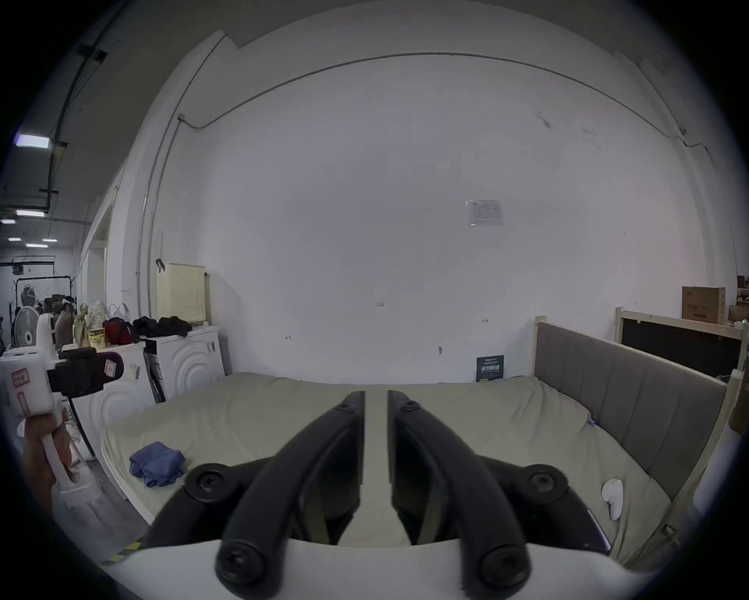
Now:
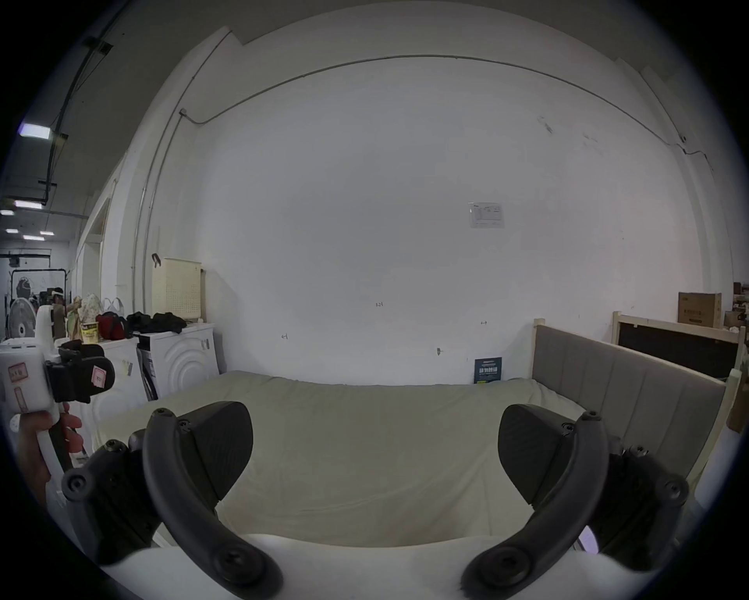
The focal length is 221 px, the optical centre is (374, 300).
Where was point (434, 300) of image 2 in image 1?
[435, 300]
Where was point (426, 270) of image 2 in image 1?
[426, 269]
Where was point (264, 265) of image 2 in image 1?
[267, 268]
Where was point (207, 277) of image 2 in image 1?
[211, 280]
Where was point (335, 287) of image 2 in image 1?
[337, 288]
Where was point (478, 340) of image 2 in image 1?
[479, 339]
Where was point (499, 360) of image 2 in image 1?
[501, 358]
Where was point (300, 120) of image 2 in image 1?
[298, 123]
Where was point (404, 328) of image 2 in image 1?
[406, 327]
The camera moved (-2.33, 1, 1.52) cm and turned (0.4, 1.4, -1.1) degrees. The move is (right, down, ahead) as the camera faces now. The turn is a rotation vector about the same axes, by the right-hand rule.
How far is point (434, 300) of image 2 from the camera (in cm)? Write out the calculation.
Match in image 1: (435, 300)
Lens distortion: small
Without the rotation = (435, 300) rotated by (-0.4, -1.4, 1.1) degrees = (429, 303)
Parallax in x = 429 − 434 = -5 px, too small to triangulate
Depth ≈ 123.8 cm
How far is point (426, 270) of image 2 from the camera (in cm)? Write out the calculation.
Match in image 1: (426, 269)
Lens distortion: small
Without the rotation = (426, 269) rotated by (-0.4, -1.4, 1.1) degrees = (421, 272)
Parallax in x = 421 − 426 = -5 px, too small to triangulate
Depth ≈ 124.3 cm
